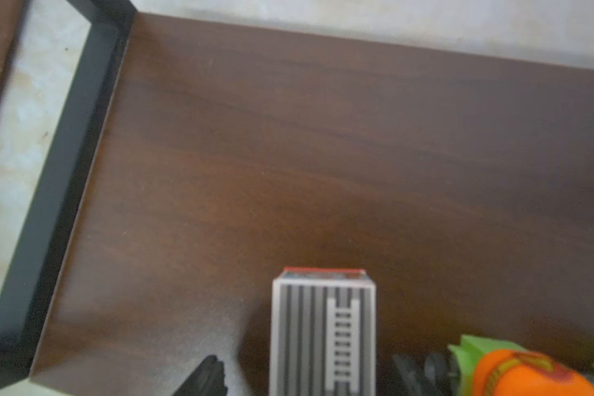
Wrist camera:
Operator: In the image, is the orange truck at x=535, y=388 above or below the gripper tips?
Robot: The orange truck at x=535, y=388 appears below the gripper tips in the image.
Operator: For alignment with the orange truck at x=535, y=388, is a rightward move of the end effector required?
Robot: Yes.
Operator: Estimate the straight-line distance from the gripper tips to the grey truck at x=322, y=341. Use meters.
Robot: Distance is 0.031m.
